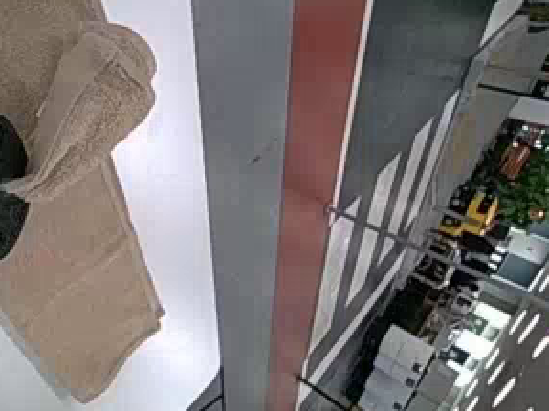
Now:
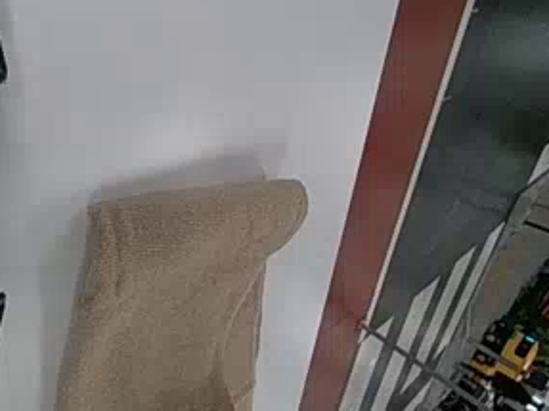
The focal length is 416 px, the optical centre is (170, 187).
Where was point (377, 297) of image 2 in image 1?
[341, 179]
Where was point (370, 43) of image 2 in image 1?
out of view
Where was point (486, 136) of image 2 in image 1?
[432, 1]
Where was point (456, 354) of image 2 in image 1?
[425, 222]
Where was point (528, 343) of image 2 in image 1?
[489, 200]
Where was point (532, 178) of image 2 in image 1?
[484, 40]
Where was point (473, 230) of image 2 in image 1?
[429, 100]
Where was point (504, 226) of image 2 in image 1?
[459, 93]
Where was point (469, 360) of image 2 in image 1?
[438, 225]
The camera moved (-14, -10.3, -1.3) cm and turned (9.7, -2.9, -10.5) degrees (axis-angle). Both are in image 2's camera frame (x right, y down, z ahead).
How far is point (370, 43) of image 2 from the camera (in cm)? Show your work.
Same point in image 1: out of view, so can't triangulate
Depth by eye ~ 37.9 cm
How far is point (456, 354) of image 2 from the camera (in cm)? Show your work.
Same point in image 1: (425, 222)
Lens distortion: small
Corrected for the turn = (425, 222) rotated by (-9.7, 2.9, 10.5) degrees = (448, 349)
Shift in x = 448 - 456 = -8 px, too small to triangulate
Depth by eye ~ 612.5 cm
